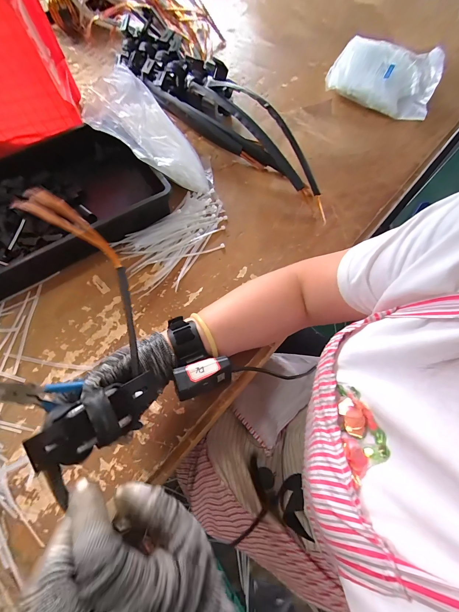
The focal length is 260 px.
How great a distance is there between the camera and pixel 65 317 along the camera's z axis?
0.41 meters

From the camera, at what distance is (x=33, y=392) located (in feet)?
0.85

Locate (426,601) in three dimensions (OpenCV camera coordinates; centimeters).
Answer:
(10.4, 15.5, 13.7)

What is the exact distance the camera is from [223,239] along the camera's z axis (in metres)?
0.47

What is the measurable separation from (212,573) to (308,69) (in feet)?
2.98

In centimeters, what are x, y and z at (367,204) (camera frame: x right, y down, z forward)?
(26.1, -19.2, 49.2)

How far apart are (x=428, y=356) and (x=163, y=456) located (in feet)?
1.04

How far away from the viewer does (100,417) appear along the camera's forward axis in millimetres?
218

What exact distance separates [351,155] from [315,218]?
178 millimetres

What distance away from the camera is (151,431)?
1.150 feet

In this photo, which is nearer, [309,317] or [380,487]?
[380,487]

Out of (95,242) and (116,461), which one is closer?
(95,242)

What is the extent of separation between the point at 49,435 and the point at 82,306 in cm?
26.3

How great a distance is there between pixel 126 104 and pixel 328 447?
0.63 m

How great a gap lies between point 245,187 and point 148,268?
0.828 ft

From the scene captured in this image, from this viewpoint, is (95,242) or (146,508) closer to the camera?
(146,508)

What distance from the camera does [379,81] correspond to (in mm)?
578

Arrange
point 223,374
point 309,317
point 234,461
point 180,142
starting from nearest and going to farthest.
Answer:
point 223,374, point 309,317, point 234,461, point 180,142

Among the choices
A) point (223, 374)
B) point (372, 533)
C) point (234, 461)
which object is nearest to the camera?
point (372, 533)

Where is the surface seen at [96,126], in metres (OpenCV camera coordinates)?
(-0.215, -0.291, 0.422)

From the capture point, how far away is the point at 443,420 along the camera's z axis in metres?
0.17

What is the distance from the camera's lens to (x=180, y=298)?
42.5 cm

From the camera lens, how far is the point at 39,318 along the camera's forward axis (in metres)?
0.41
